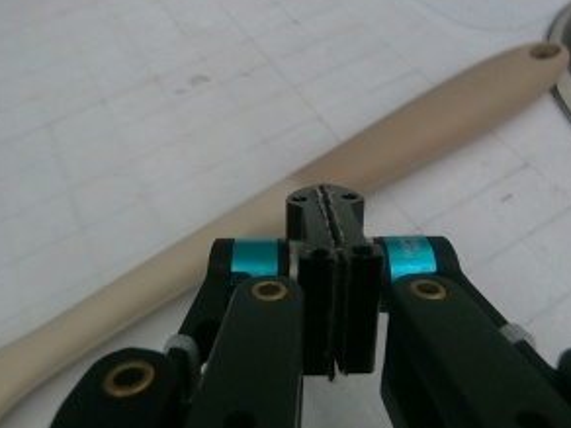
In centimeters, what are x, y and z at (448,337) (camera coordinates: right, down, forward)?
(2.1, 1.6, 5.5)

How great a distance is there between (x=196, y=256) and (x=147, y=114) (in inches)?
3.08

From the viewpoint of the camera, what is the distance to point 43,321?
0.416 feet

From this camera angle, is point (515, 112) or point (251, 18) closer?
point (515, 112)

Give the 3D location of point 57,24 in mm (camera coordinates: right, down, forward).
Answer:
(-116, -96, 211)

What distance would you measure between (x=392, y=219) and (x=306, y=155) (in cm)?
3.9

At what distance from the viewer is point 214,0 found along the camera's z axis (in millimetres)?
211

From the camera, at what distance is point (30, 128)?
171mm

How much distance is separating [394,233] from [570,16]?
136mm

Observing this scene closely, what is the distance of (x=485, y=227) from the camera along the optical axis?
0.134 metres

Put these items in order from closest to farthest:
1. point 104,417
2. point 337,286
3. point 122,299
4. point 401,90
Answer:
point 104,417 < point 337,286 < point 122,299 < point 401,90

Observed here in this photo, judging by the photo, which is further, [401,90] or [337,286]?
[401,90]

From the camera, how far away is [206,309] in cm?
6.9

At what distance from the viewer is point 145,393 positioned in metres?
0.049

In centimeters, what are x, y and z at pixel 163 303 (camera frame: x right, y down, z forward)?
(-3.4, 2.5, 11.9)

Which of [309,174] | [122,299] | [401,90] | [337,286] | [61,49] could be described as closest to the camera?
[337,286]

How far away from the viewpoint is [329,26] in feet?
0.635

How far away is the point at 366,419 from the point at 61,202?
0.402 ft

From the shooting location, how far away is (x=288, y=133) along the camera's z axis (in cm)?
16.0

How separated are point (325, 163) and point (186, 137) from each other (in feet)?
0.186

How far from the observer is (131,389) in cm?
5.0

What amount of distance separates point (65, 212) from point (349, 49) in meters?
0.132

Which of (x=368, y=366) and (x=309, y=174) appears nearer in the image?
(x=368, y=366)
